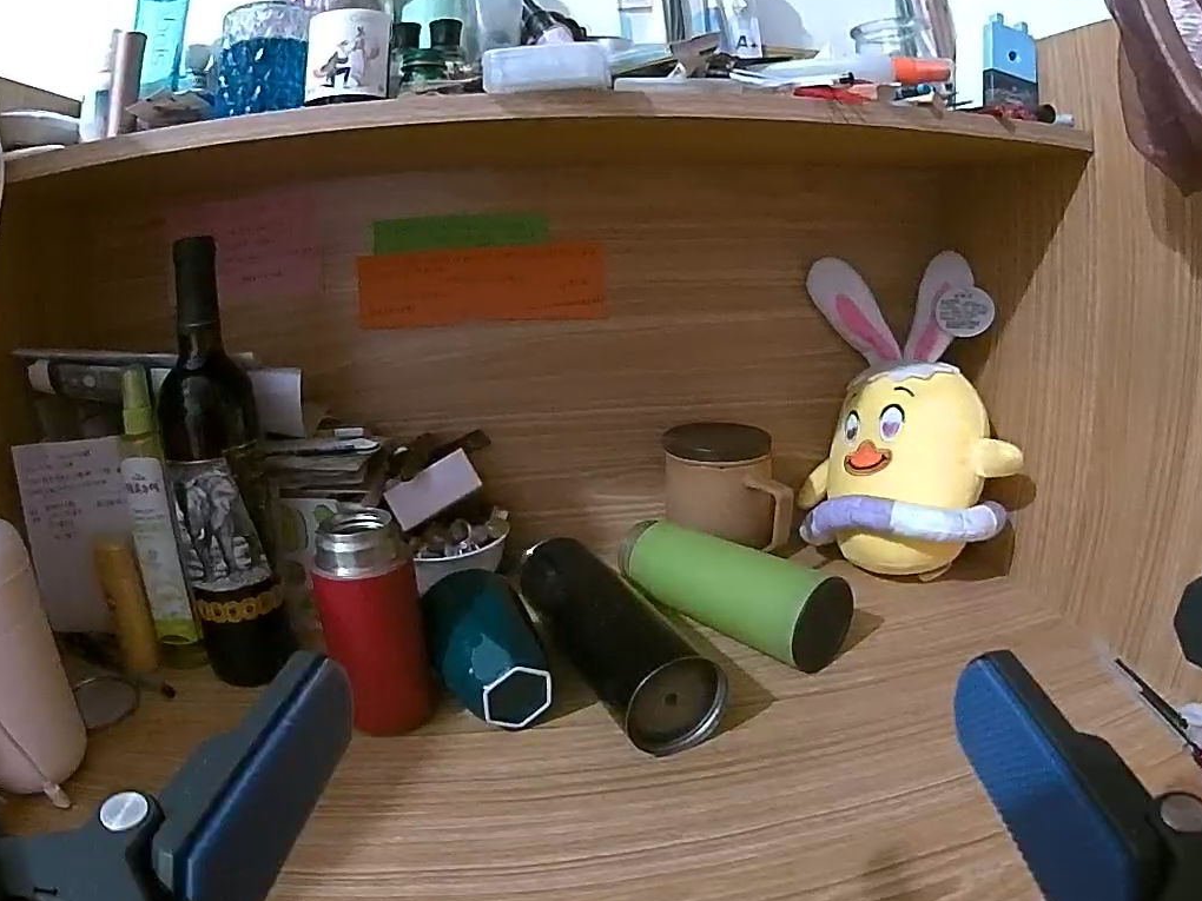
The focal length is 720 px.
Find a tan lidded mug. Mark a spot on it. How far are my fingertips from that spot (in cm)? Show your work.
Where the fingertips would meet: pixel (649, 643), depth: about 13.1 cm
Tan lidded mug: pixel (722, 483), depth: about 56.4 cm
Forward = object depth - fingertip depth = 56.4 - 13.1 = 43.3 cm
Right of the fingertips: about 5.7 cm
Down from the fingertips: about -1.3 cm
Straight-line distance = sqrt(forward^2 + right^2 + down^2) = sqrt(43.3^2 + 5.7^2 + (-1.3)^2) = 43.7 cm
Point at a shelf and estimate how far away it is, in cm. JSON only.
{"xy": [537, 121], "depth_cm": 36.1}
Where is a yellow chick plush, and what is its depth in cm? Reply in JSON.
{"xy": [915, 475], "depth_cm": 53.1}
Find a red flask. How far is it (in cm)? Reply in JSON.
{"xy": [372, 622], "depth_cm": 36.6}
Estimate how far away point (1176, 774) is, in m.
0.301
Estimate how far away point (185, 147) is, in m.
0.311
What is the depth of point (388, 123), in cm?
33.6
